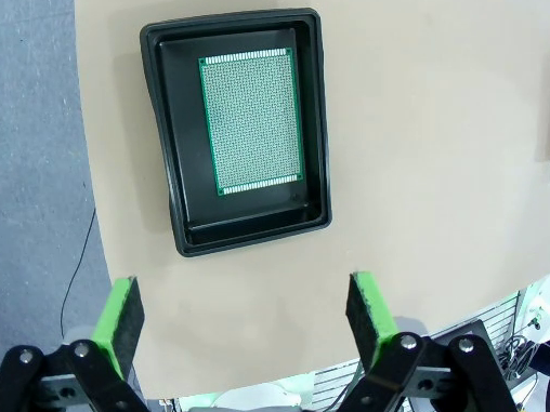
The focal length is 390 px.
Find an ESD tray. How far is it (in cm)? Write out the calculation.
Position in the image: (178, 147)
Opposite edges: (161, 141), (324, 118)
Size in pixels = √((324 - 161)² + (141 - 118)²) = 165 px
Actual size ≈ 13.1 cm
Distance = focal length × actual size / size in pixels = 390 × 13.1 / 165 = 31.0 cm
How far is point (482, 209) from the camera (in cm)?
43.5
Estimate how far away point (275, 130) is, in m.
0.34
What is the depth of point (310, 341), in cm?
41.8
